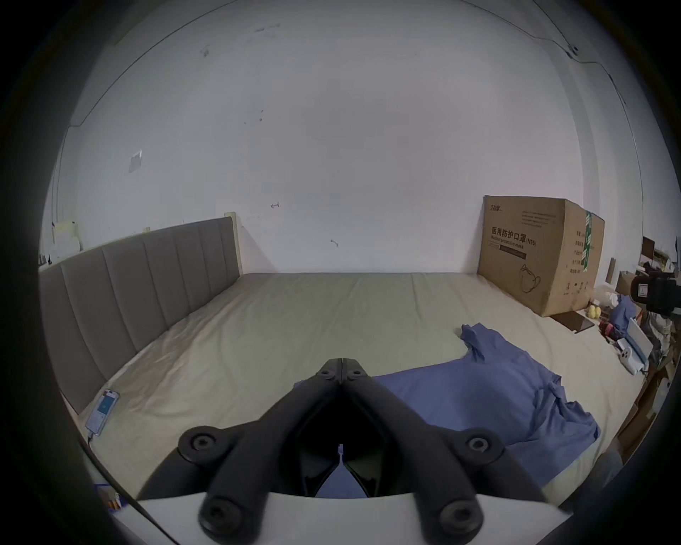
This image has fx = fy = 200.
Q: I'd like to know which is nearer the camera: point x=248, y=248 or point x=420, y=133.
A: point x=420, y=133
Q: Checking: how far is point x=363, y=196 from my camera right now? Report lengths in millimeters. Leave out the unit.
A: 1018
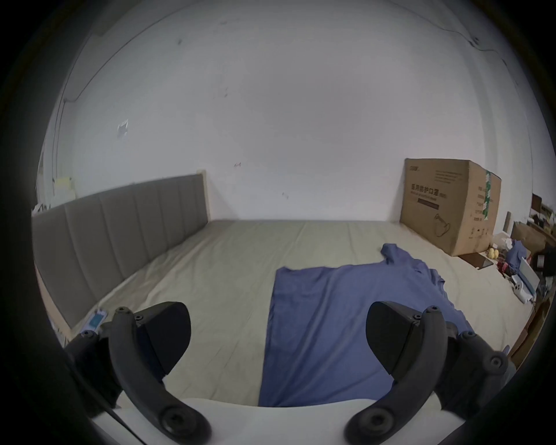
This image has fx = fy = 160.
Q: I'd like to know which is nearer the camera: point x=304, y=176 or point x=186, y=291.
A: point x=186, y=291
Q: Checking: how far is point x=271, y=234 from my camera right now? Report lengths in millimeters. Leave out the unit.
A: 899
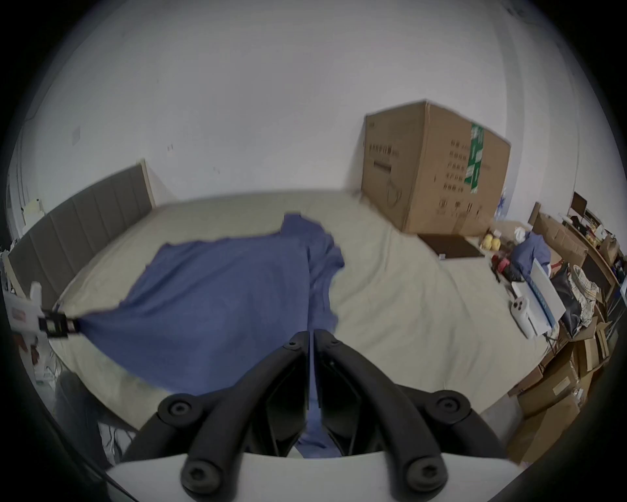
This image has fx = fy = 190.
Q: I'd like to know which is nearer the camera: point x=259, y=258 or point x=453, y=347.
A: point x=453, y=347
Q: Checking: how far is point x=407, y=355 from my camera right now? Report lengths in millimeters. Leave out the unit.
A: 275
